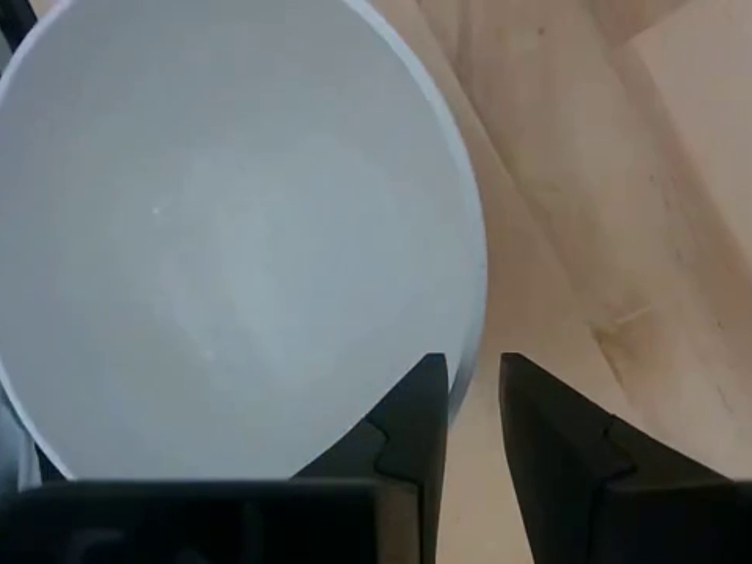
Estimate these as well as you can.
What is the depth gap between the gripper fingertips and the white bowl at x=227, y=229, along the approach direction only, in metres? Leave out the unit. 0.082
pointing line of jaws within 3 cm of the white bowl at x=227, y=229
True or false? False
